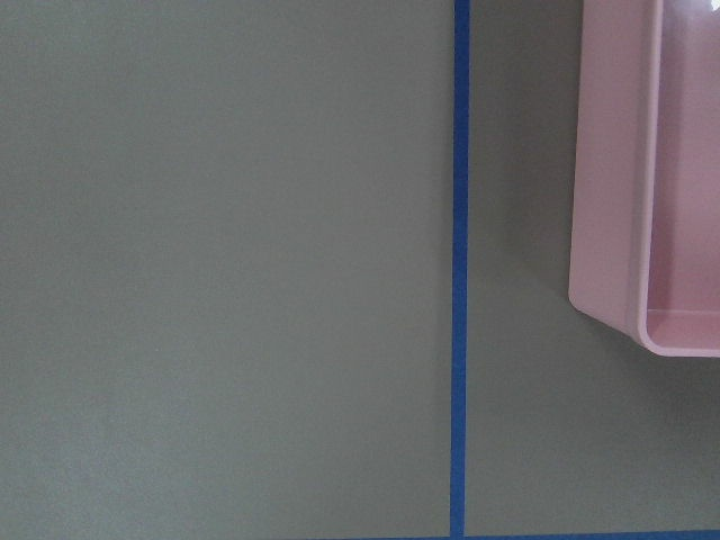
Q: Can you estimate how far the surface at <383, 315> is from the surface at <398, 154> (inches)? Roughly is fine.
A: Between the surface at <398, 154> and the surface at <383, 315>, the distance is 4 inches.
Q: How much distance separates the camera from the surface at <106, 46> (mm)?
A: The surface at <106, 46> has a depth from the camera of 332 millimeters.
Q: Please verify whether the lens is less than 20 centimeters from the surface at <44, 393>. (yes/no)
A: No
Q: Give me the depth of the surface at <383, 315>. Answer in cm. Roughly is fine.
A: The range from the camera to the surface at <383, 315> is 35 centimeters.
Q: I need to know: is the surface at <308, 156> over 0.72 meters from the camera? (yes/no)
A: No
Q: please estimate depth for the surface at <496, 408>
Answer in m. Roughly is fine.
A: The surface at <496, 408> is at a depth of 0.35 meters.
